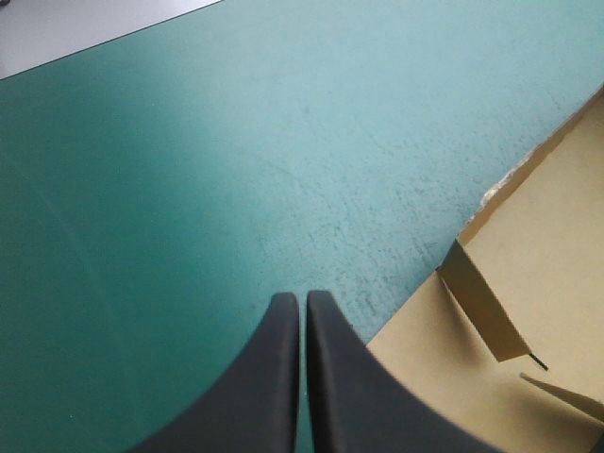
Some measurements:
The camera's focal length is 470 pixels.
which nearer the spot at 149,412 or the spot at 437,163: the spot at 149,412
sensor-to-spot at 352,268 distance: 430 mm
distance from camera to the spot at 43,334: 425 mm
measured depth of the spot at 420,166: 464 mm
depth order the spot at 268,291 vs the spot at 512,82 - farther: the spot at 512,82
